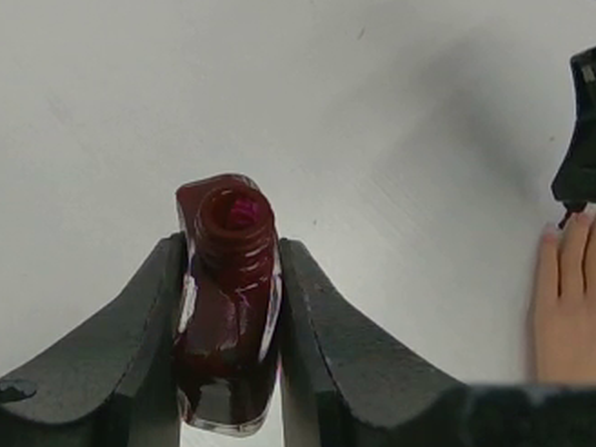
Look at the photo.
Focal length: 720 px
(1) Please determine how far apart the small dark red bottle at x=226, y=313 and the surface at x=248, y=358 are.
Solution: 0.3 inches
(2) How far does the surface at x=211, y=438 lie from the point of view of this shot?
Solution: 18.3 inches
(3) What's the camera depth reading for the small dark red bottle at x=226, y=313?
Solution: 4.6 inches
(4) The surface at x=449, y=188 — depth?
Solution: 21.6 inches
